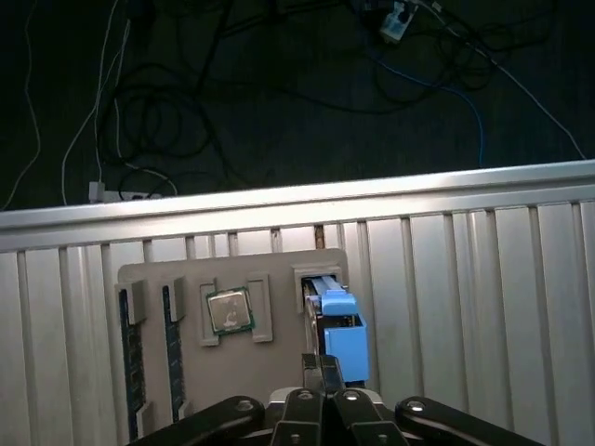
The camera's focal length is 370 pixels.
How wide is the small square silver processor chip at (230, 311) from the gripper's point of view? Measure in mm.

35 mm

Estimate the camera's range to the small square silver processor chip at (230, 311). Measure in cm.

31.8 cm

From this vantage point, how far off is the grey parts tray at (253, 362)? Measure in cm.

33.0 cm

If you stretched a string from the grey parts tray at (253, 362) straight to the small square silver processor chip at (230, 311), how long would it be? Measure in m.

0.053 m

